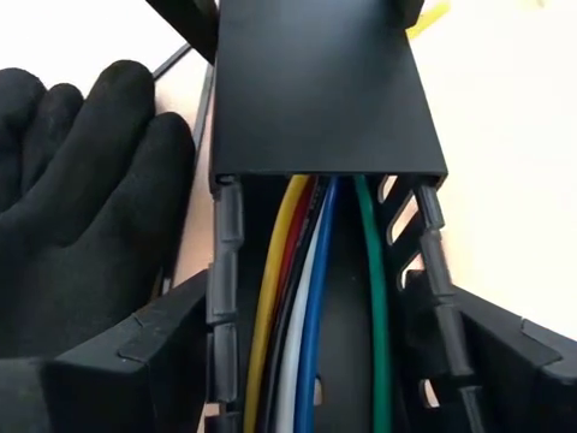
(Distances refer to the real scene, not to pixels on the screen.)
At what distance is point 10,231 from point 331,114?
97mm

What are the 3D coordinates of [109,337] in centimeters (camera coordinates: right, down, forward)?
(-3.0, 2.0, 6.4)

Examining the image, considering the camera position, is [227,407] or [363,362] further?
[363,362]

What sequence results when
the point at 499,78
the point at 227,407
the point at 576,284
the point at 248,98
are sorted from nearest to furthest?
the point at 227,407, the point at 248,98, the point at 576,284, the point at 499,78

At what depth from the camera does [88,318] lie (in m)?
0.104

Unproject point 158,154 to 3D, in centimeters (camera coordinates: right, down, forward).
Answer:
(-4.4, -2.1, 13.2)

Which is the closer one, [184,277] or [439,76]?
[184,277]

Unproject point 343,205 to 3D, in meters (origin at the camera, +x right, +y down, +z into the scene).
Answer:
(0.017, -0.003, 0.120)

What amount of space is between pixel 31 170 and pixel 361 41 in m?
0.112

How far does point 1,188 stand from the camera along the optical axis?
122 millimetres

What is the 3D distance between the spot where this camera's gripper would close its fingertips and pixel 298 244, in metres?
0.015

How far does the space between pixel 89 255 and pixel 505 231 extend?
0.131m

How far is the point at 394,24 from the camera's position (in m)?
0.107

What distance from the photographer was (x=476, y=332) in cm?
7.4

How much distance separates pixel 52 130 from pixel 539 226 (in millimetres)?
170

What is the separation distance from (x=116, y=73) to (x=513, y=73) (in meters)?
0.162

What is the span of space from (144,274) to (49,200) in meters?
0.038

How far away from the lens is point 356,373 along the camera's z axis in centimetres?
10.5

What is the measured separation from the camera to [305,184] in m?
0.110

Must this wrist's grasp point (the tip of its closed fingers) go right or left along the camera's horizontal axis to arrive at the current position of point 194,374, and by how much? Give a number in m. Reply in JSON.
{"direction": "left", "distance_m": 0.028}

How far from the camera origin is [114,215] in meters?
0.118

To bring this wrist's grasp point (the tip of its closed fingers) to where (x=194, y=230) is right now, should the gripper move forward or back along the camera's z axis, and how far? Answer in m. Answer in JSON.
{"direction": "forward", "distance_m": 0.021}

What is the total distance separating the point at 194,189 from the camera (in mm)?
139

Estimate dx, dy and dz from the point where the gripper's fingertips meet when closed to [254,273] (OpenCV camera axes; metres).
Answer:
(-0.019, -0.004, 0.005)

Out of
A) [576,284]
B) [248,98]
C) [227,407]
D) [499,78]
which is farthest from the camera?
[499,78]

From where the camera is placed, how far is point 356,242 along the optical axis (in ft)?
0.386

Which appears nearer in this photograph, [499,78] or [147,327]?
[147,327]
